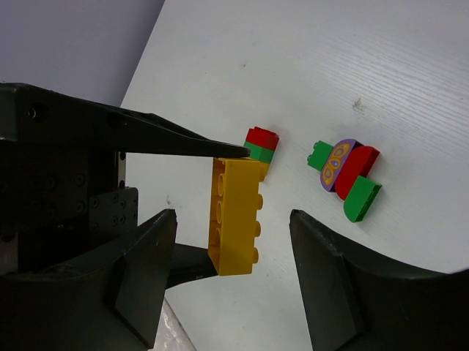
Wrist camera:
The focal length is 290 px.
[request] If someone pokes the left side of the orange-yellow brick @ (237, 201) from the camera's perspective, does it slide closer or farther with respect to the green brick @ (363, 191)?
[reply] closer
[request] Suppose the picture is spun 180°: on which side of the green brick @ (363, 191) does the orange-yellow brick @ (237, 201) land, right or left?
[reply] right
